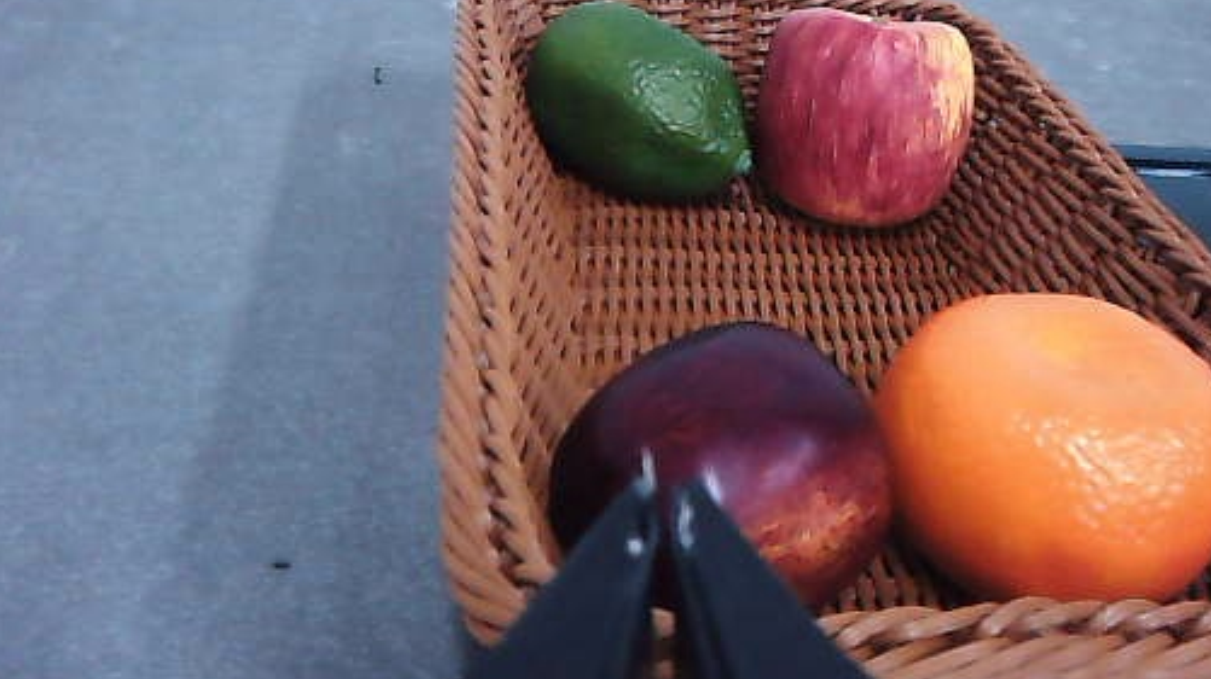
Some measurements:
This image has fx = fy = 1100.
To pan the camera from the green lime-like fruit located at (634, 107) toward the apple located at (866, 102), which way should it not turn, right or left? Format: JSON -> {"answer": "left"}
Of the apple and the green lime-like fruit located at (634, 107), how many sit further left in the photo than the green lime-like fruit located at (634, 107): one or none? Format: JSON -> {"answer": "none"}
